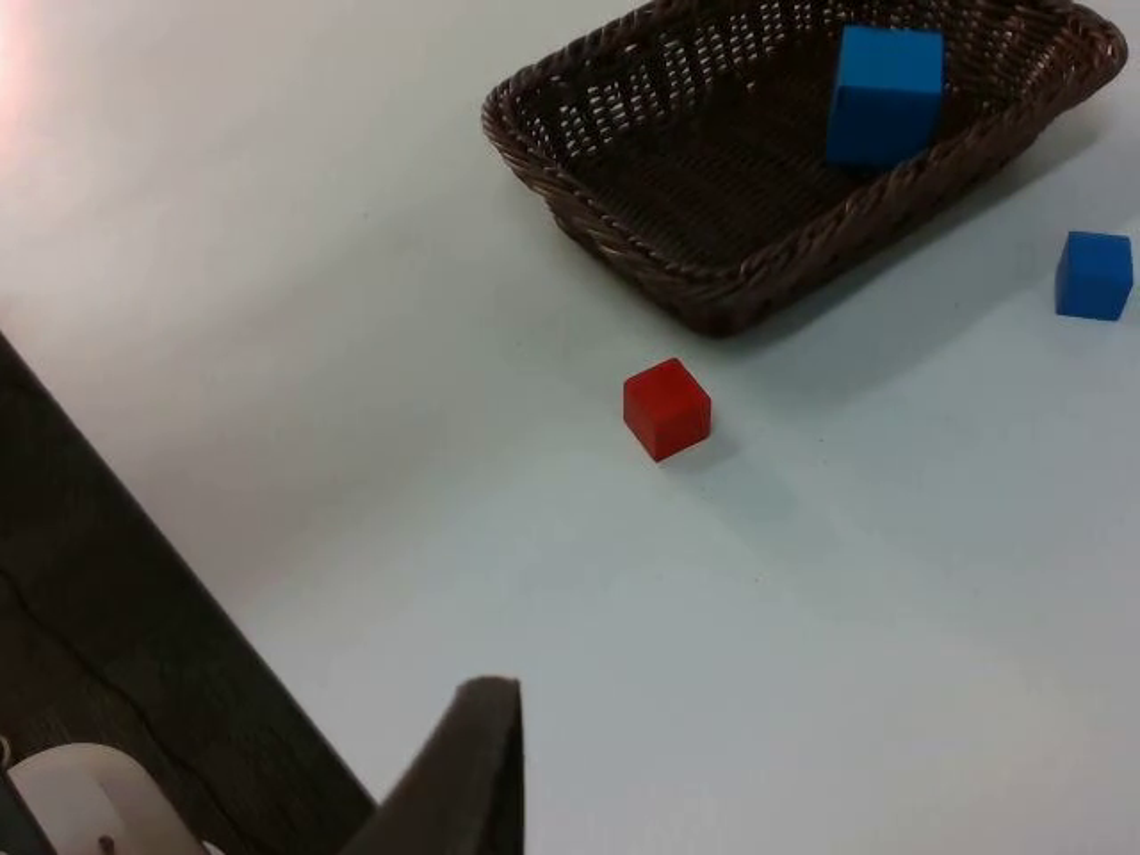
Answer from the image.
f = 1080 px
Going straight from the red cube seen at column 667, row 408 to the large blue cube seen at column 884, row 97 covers 206 millimetres.
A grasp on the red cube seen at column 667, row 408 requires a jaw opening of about 38 millimetres.
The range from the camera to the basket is 509 millimetres.
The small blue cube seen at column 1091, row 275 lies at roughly 504 millimetres from the camera.
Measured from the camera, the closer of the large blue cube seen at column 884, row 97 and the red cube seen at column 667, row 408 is the red cube.
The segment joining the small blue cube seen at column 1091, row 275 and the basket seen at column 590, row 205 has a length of 233 millimetres.
